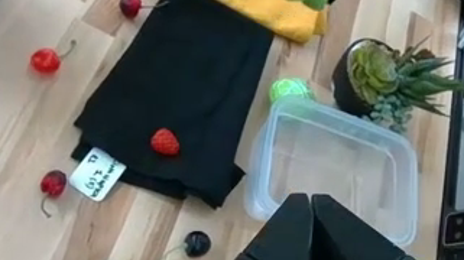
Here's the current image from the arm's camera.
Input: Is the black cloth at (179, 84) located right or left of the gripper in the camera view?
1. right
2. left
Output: 2.
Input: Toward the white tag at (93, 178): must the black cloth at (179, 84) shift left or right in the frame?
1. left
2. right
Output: 1.
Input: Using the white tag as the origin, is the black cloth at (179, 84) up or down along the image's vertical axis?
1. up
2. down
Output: 1.
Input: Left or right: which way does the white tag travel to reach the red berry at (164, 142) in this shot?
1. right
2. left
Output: 1.
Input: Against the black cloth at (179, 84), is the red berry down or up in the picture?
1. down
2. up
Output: 1.
